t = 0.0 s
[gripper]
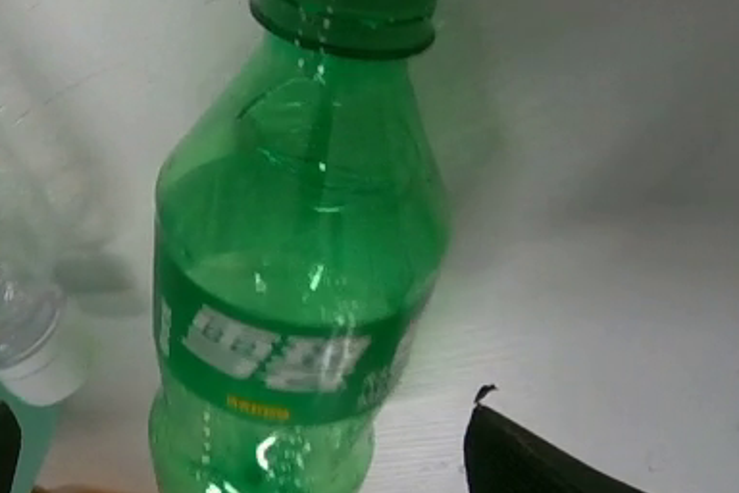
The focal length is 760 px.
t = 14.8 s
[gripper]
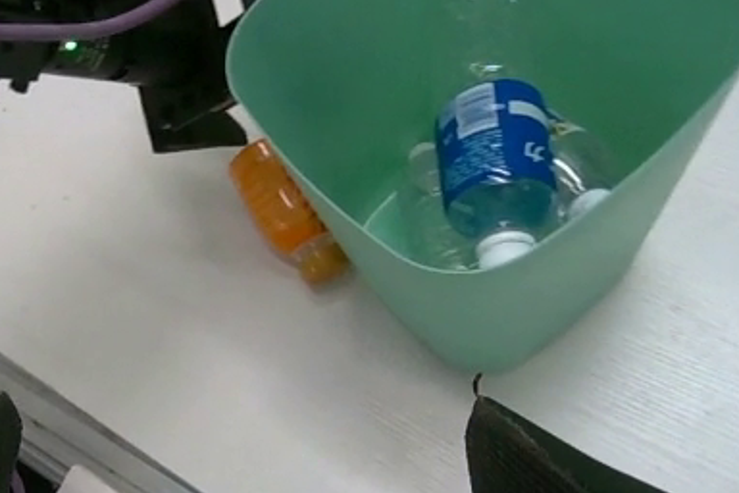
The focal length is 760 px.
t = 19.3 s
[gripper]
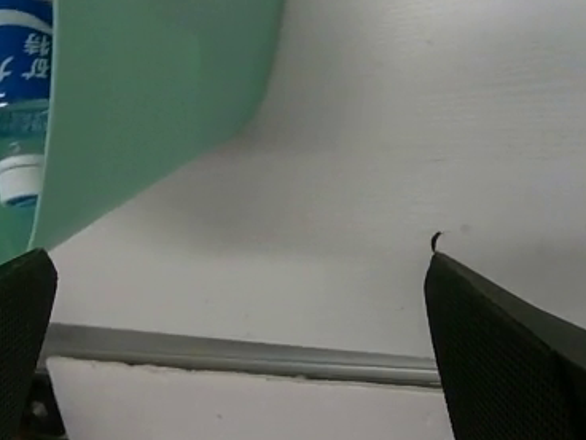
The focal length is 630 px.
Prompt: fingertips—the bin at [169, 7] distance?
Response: About 175 millimetres

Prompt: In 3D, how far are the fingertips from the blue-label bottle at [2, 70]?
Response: About 200 millimetres

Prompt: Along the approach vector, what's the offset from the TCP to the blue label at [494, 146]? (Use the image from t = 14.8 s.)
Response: About 245 millimetres

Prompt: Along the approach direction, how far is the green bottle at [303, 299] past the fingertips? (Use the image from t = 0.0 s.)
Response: About 11 millimetres

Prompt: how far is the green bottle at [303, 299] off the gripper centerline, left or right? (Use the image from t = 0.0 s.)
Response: Right 12 millimetres

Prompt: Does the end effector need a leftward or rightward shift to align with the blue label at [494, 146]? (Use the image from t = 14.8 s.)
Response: Right

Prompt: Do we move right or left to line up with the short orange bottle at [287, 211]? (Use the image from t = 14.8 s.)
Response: Right

